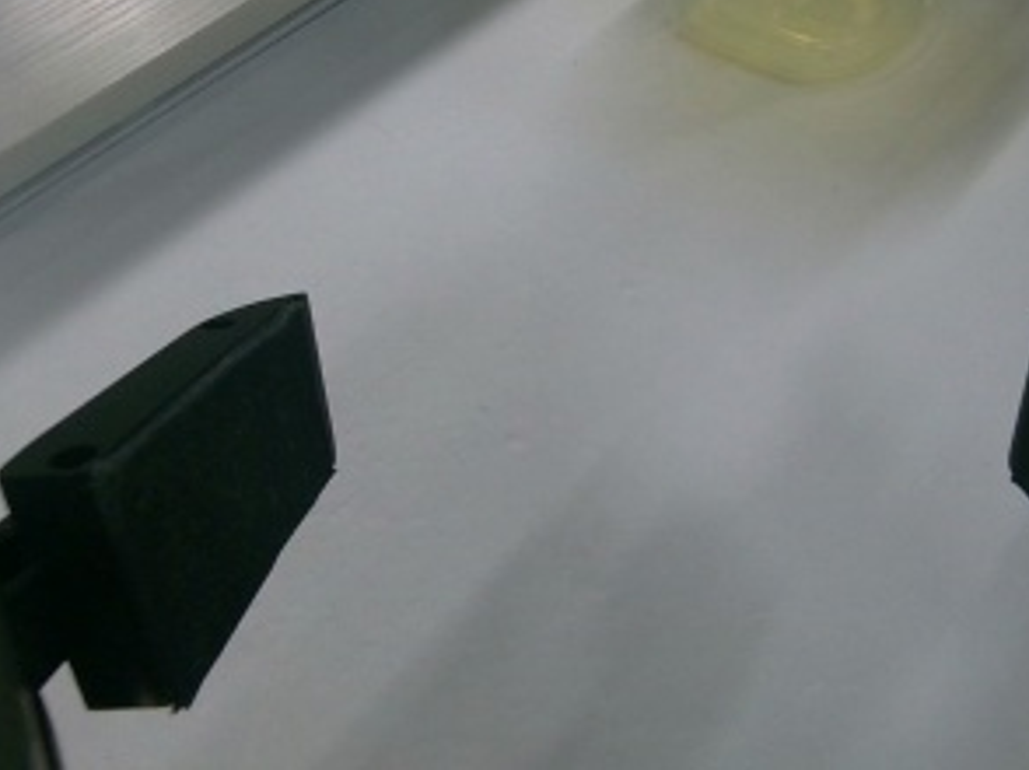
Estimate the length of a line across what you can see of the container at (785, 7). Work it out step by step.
Physical span ≈ 7.1 cm
Opposite edges: (673, 7), (925, 7)
Span in the image = 925 - 673 = 252 px
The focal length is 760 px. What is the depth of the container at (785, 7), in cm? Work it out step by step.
Distance = focal length · physical span / span in the image = 760 · 7.1 / 252 = 21.4 cm
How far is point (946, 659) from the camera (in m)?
0.13
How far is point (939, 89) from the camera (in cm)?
19.6
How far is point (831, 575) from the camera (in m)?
0.14
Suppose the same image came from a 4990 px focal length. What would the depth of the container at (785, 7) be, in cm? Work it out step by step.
Distance = focal length · physical span / span in the image = 4990 · 7.1 / 252 = 140.6 cm
